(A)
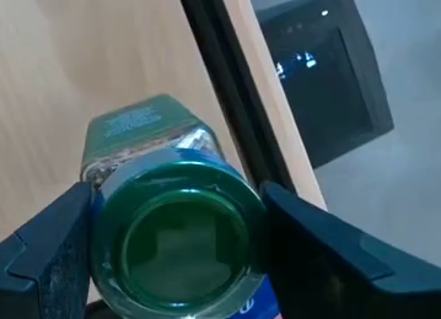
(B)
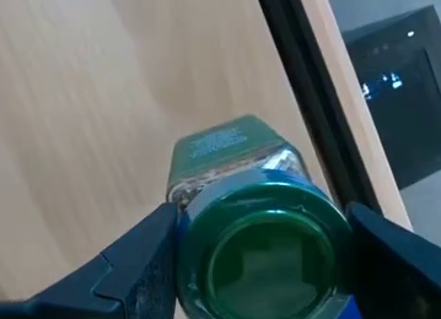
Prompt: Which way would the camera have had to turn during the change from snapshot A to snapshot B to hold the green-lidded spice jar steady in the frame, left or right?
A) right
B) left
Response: A) right

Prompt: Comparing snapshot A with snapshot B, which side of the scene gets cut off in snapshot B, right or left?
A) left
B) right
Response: B) right

